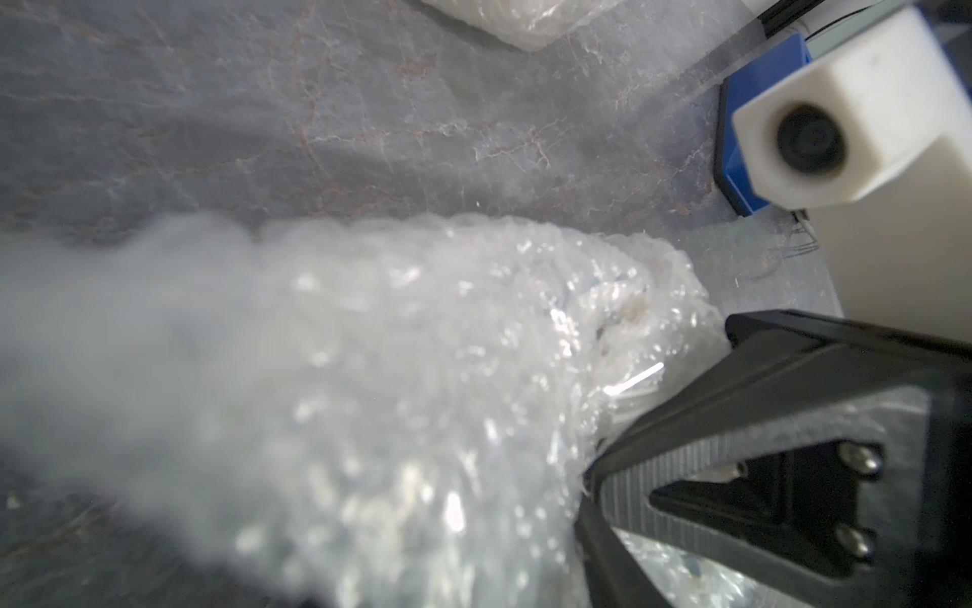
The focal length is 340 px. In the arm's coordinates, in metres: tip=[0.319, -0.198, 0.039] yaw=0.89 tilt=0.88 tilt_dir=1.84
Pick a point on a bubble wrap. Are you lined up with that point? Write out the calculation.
Bubble wrap: pixel (528, 24)
Going straight down, the gripper lands at: (430, 474)
Offset right in the image ≈ 0.011 m
Offset up in the image ≈ 0.147 m
Image right, in the arm's axes = (cos(yaw), sin(yaw)) = (cos(0.89), sin(0.89)) = (0.629, 0.777)
Image up, in the arm's axes = (-sin(yaw), cos(yaw)) = (-0.777, 0.629)
Move = offset right × image right + offset up × image up = 0.011 × (0.629, 0.777) + 0.147 × (-0.777, 0.629) = (-0.107, 0.101) m
Target = tip + move = (0.319, -0.198) + (-0.107, 0.101) = (0.212, -0.097) m
Length of the move = √((-0.107)² + 0.101²) = 0.147 m
Lined up (within 0.02 m)? 0.147 ≥ 0.02, so no
